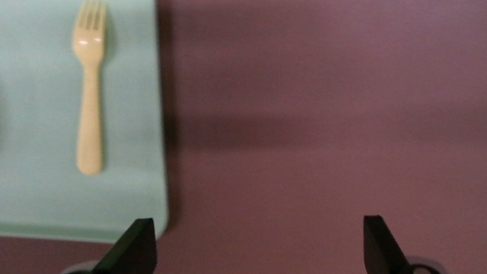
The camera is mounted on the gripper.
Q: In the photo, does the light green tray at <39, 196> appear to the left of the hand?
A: Yes
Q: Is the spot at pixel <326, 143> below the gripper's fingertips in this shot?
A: No.
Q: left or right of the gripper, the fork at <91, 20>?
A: That's left.
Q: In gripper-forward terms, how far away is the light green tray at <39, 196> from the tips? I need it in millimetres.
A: 168 millimetres.
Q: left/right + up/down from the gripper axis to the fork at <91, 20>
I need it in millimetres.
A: The alignment correction needed for the fork at <91, 20> in the gripper frame is 144 millimetres left and 104 millimetres up.
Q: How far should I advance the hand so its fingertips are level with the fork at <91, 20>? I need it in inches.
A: Around 5.3 inches to go.
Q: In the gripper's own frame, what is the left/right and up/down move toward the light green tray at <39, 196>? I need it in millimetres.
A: Move the gripper 220 millimetres left and 58 millimetres down.
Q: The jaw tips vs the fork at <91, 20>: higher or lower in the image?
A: The jaw tips are lower in the image.
